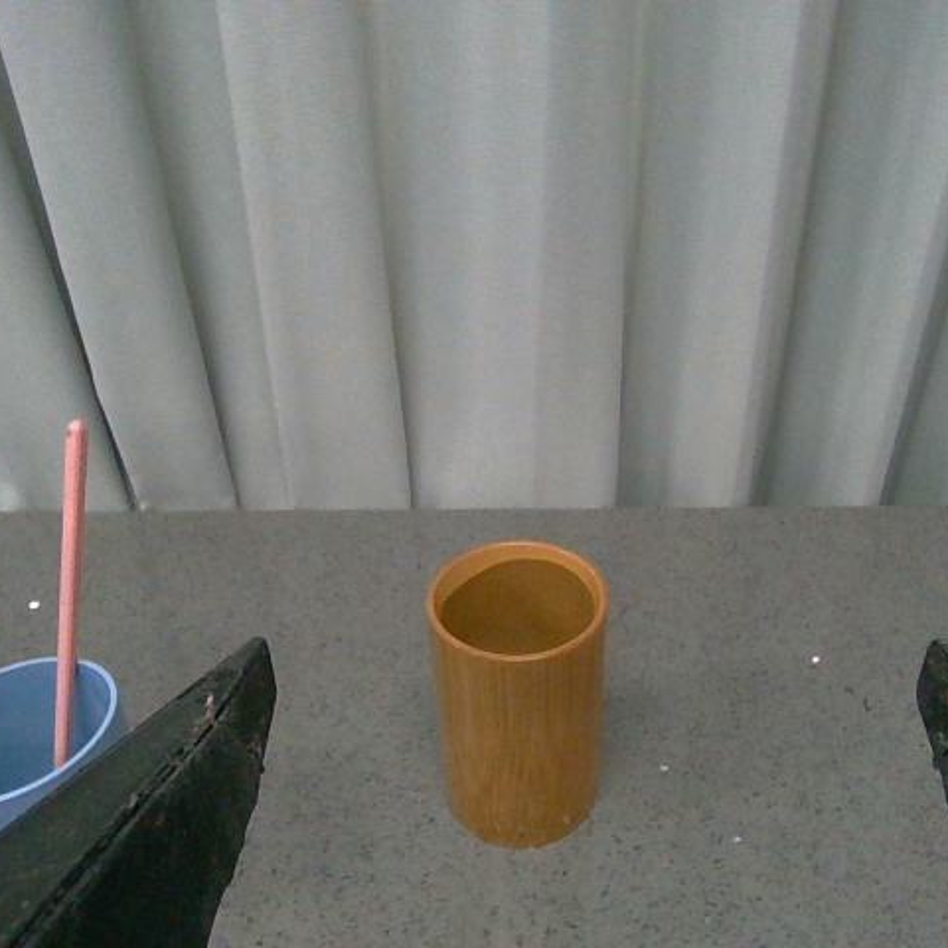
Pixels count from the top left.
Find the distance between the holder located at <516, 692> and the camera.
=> 328 millimeters.
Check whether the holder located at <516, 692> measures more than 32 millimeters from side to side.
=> Yes.
